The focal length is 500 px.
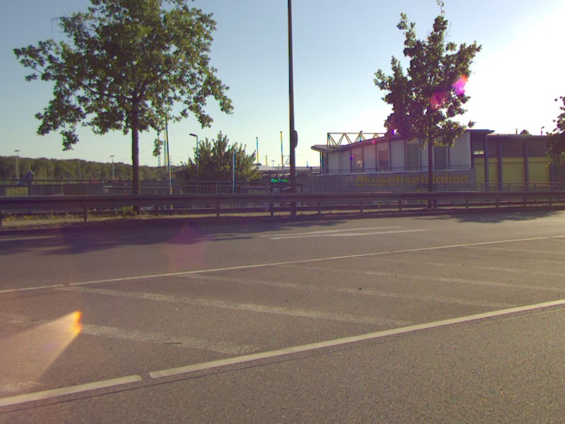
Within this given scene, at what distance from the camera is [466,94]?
19427 mm

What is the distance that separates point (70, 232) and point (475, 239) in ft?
31.2

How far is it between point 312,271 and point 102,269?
3169mm

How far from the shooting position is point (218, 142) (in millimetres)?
41080

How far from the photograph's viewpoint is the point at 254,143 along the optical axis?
43431 millimetres

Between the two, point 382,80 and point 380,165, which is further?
point 380,165

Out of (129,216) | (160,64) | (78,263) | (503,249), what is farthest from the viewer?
(160,64)

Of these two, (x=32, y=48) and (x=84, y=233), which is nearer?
(x=84, y=233)

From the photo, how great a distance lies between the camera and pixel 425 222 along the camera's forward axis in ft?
50.2

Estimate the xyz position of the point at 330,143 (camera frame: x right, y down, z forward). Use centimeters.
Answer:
(412, -569, 4295)

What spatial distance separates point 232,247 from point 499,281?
5040 mm

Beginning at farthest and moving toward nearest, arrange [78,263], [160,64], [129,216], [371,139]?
1. [371,139]
2. [160,64]
3. [129,216]
4. [78,263]

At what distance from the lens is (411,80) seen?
21.2m

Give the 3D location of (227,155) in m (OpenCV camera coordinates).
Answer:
(-4.34, -4.34, 40.27)

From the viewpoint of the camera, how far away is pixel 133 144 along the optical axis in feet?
49.3

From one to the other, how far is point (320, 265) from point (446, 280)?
6.59 feet

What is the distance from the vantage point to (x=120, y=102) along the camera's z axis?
51.0 ft

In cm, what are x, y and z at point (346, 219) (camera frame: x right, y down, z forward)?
(207, 22, 1621)

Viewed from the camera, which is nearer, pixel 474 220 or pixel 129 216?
pixel 129 216

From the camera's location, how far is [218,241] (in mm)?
10902

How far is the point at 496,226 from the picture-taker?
1443cm

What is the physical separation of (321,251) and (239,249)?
5.18 ft

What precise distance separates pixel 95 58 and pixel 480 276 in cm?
1217
